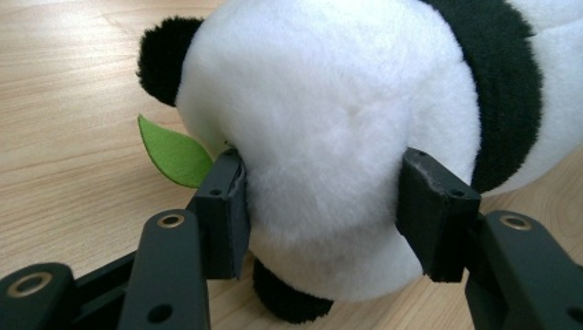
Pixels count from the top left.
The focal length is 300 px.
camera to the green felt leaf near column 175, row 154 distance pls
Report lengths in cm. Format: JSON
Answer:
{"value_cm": 10.3}
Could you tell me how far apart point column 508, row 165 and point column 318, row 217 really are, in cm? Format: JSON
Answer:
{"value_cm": 8.2}
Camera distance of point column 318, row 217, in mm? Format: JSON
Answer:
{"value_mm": 80}
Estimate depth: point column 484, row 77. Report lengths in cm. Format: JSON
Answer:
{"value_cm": 10.5}
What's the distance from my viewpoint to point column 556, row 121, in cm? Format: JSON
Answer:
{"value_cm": 11.4}
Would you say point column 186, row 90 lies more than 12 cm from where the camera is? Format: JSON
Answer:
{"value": false}
